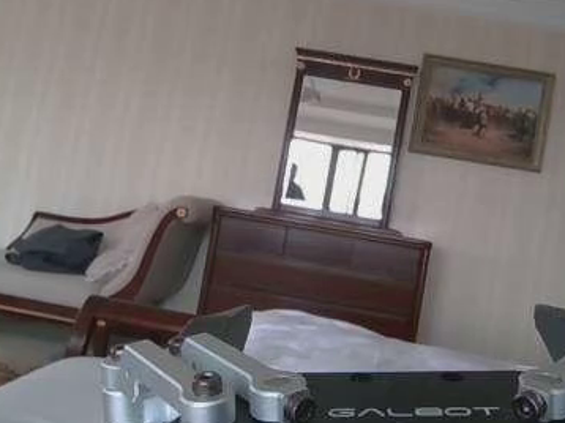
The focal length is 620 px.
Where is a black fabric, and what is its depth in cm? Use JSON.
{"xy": [51, 250], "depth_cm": 318.7}
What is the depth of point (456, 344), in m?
3.650
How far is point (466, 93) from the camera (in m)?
3.772
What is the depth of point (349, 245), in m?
3.255
